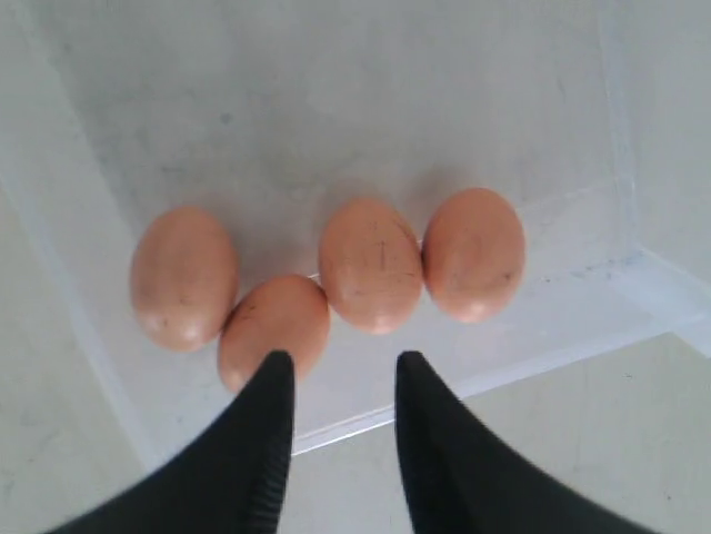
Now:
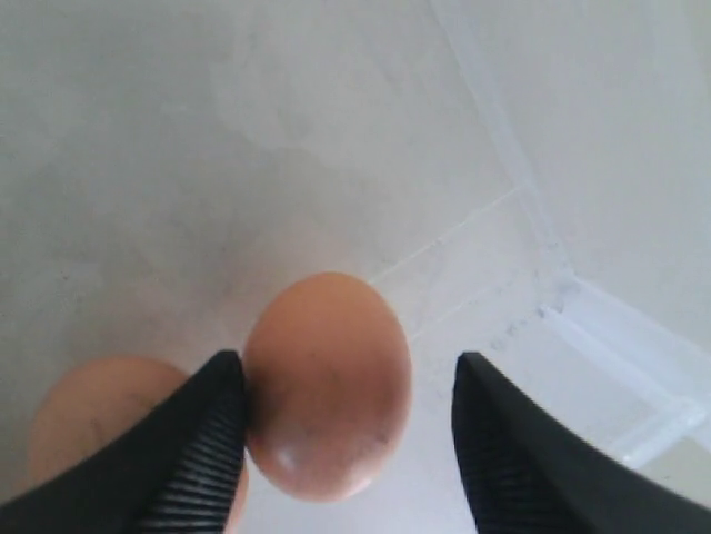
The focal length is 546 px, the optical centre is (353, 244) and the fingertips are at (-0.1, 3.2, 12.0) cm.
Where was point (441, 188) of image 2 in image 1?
[568, 165]
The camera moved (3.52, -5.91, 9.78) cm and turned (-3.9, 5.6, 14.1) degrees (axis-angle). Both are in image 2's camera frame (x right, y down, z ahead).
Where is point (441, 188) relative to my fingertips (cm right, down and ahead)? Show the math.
Same point in image 1: (568, 165)
Lens distortion: small
Corrected for the turn = (568, 165) rotated by (3.9, -5.6, -14.1) degrees = (482, 87)
Disparity in y = 87 − 188 = -101 px
Pixels from centre = 87 − 244 = -157 px
Depth = (focal length × move down − pixels from centre × move ahead) ÷ disparity = (546 × (-5.91) − (-157) × 9.78) ÷ (-101) = (-3226.86 − (-1535.46)) ÷ (-101) = -1691.4 ÷ (-101) = 16.7 cm
Right of the camera = (x − centre x) × depth ÷ focal length = (441 − 353) × 16.7 ÷ 546 = 2.7 cm
Down from the camera = (y − centre y) × depth ÷ focal length = (188 − 244) × 16.7 ÷ 546 = -1.7 cm
From the fingertips = (right, down, depth) − fingertips = (2.7, -1.7, 16.7) − (-0.1, 3.2, 12.0) = (2.8, -4.9, 4.7) cm
Is that point where the fingertips would close? no
